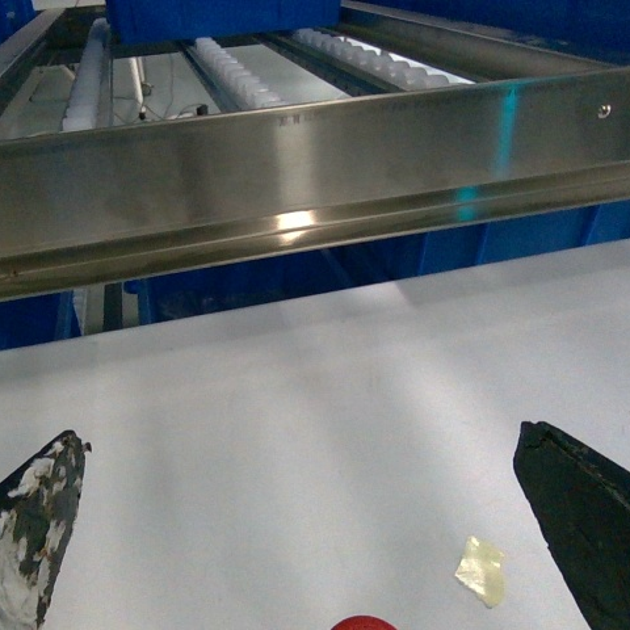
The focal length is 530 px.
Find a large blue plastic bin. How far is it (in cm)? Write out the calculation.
Location: (139, 20)
Edge pixels: (110, 21), (336, 21)
Span in the image = 336 - 110 = 226 px
Physical span: about 32.3 cm
Depth = focal length * physical span / span in the image = 530 * 32.3 / 226 = 75.7 cm
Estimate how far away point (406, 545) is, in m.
0.30
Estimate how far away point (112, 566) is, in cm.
29.8
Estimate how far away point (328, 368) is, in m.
0.40
